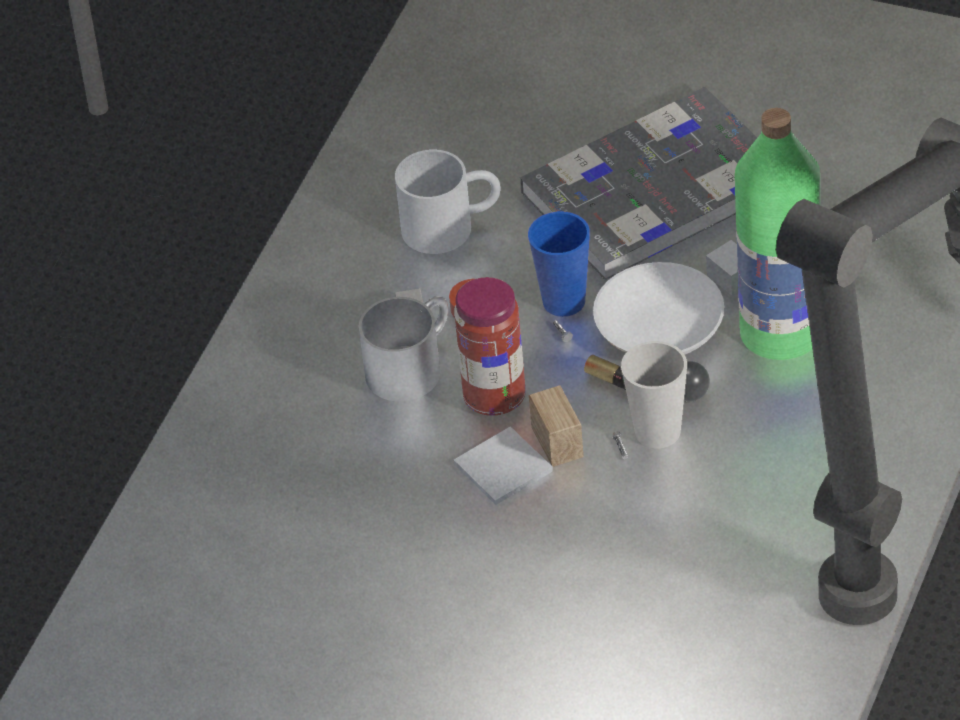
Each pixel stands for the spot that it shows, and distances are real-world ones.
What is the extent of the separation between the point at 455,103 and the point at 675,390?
0.602m

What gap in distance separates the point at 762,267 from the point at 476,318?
1.000ft

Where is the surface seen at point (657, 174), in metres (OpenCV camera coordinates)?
(0.196, -0.205, 4.519)

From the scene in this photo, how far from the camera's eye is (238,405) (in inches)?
171.45

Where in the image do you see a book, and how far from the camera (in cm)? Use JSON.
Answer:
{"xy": [648, 181], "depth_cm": 451.2}

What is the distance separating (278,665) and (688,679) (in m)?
0.412

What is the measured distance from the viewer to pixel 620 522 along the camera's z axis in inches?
165.49

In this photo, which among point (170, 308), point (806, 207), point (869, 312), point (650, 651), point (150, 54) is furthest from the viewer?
point (150, 54)

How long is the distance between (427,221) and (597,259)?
0.190m

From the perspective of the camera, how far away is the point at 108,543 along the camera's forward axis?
4232mm

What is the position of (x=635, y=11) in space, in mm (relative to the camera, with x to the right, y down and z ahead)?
(180, -404, 4744)

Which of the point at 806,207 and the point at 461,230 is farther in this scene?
the point at 461,230

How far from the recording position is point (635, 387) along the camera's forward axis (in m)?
4.198

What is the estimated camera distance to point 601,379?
4.338 m

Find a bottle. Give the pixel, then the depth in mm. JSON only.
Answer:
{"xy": [758, 223], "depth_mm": 4207}

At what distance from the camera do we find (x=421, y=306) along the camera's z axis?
4334 mm

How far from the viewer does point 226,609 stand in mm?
4159

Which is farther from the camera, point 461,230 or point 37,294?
point 37,294

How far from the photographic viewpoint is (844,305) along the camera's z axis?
3.727 meters
